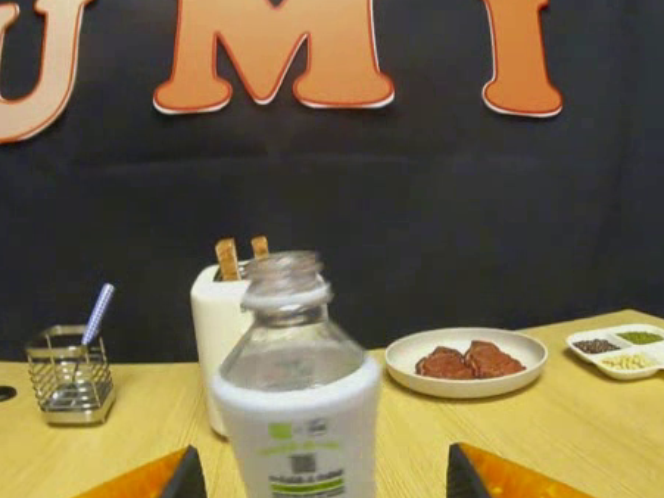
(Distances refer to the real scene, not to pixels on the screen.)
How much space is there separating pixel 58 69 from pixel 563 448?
0.826 m

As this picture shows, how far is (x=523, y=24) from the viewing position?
2.213 ft

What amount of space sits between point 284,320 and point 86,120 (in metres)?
0.626

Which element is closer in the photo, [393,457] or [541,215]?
[393,457]

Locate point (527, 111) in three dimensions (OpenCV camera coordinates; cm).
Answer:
(30.5, -24.6, 68.1)

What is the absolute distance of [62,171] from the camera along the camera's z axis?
611mm

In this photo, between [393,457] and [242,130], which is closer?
[393,457]

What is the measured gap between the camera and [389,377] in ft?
1.742

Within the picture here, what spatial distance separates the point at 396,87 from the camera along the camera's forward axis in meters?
0.651

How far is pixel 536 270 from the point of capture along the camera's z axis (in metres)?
0.700

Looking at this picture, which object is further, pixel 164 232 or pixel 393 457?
pixel 164 232

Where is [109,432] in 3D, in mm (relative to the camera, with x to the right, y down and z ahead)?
(-221, 209, 412)

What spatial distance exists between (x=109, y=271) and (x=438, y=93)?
55.4cm

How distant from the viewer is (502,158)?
2.227 feet

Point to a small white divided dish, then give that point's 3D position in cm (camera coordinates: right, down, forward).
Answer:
(633,351), at (36.2, 14.0, 48.6)

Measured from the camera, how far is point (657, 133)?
0.723 metres

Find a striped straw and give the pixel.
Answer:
(99, 313)

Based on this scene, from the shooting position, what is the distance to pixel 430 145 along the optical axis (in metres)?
0.662

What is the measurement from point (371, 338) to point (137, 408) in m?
0.339
